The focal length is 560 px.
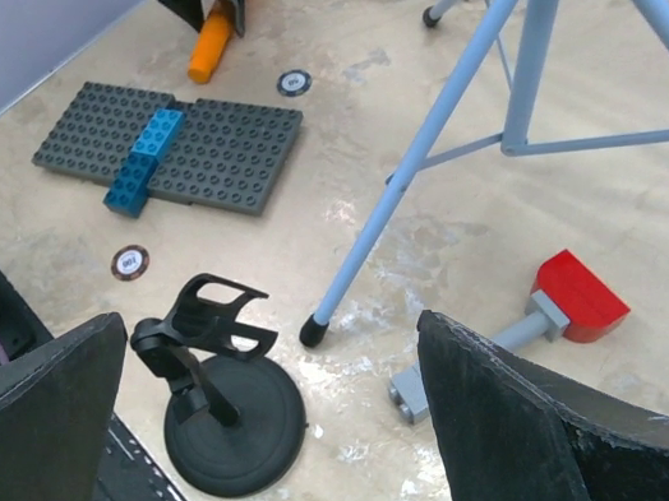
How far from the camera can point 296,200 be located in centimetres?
54.5

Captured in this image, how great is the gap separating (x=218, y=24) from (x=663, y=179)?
1.612 ft

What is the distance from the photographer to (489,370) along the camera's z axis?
0.356 ft

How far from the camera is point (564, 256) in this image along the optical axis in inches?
17.59

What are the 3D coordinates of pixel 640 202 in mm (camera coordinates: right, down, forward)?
(257, -41, 500)

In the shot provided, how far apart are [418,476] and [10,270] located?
0.446m

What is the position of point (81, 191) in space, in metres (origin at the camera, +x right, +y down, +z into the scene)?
(-0.282, -0.065, 0.589)

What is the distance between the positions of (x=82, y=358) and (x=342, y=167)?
0.463 m

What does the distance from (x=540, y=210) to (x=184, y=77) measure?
0.430 m

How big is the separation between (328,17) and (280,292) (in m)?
0.372

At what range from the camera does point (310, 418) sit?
0.436 m

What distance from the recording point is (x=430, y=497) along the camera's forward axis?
399 millimetres

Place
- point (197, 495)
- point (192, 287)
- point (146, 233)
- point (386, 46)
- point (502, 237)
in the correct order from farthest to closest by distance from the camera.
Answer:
1. point (386, 46)
2. point (146, 233)
3. point (502, 237)
4. point (197, 495)
5. point (192, 287)

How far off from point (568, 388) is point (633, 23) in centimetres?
62.9

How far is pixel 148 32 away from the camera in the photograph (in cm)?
71.6

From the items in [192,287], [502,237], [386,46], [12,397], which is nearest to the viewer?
[12,397]

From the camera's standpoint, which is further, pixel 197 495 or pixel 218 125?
pixel 218 125

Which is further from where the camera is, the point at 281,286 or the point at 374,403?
the point at 281,286

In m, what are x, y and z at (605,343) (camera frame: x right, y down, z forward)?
(0.203, 0.071, 0.441)

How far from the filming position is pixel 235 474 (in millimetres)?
410

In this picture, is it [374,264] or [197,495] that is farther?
[374,264]

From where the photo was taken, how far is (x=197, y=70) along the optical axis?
0.628 meters

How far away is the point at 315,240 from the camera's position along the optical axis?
51.9cm
